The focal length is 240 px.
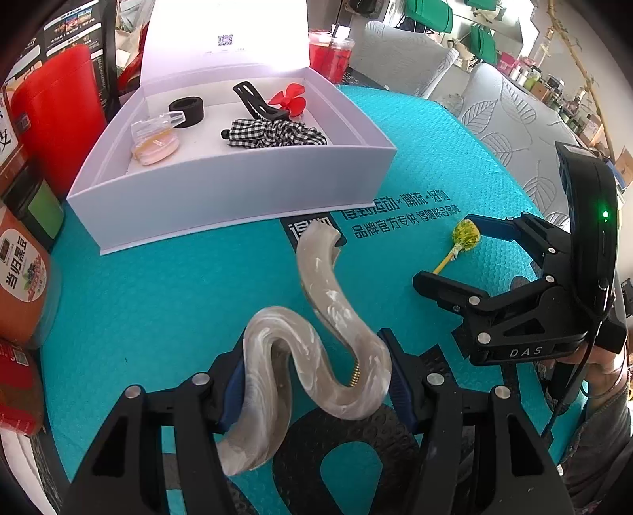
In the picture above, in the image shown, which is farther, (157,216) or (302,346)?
(157,216)

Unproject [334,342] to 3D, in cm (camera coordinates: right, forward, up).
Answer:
(1.0, 13.0, -4.1)

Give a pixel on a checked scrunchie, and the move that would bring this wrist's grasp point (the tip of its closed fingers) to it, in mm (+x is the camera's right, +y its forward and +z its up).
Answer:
(273, 132), offset (-36, 53, 151)

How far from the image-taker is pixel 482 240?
200mm

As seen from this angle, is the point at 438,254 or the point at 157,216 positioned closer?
the point at 157,216

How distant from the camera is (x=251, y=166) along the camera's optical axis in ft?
0.405

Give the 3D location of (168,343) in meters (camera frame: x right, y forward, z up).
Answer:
(-0.081, 0.112, -0.042)

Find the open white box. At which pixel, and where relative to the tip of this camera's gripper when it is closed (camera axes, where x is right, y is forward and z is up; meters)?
(237,190), offset (-0.046, 0.004, 0.081)

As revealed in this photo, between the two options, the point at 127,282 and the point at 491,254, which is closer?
the point at 127,282

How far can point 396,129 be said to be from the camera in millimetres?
280

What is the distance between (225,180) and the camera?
12.5 centimetres

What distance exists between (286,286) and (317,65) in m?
0.393

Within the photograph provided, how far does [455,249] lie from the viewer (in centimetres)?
17.0

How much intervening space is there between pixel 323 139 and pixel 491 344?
0.193 meters

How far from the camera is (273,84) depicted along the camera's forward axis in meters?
0.247

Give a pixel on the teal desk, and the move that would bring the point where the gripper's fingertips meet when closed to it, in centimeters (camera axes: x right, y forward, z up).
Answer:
(158, 293), offset (-9.5, -0.6, 2.0)

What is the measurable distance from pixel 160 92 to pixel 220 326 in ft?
0.966

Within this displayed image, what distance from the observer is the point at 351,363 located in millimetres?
126

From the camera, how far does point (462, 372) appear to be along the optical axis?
0.131m

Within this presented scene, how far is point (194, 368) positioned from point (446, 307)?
0.149 metres
